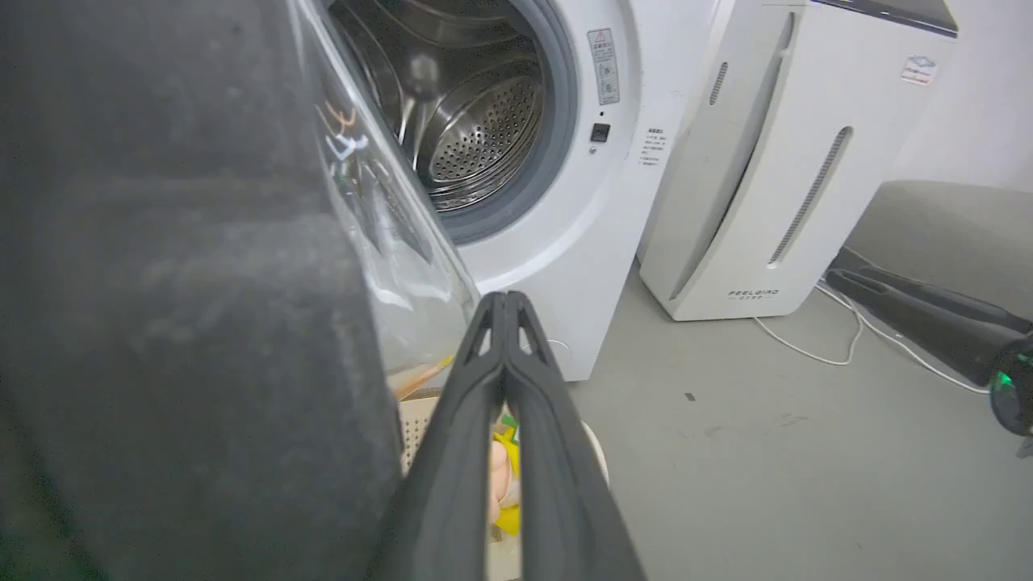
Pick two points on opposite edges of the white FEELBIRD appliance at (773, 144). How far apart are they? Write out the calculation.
Physical size ≈ 41.0 cm
Edge pixels: (697, 113), (877, 188)
Size in the image = √((877 - 697)² + (188 - 113)²) = 195 px
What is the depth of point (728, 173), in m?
0.781
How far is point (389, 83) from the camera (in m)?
0.740
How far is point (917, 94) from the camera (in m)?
0.680
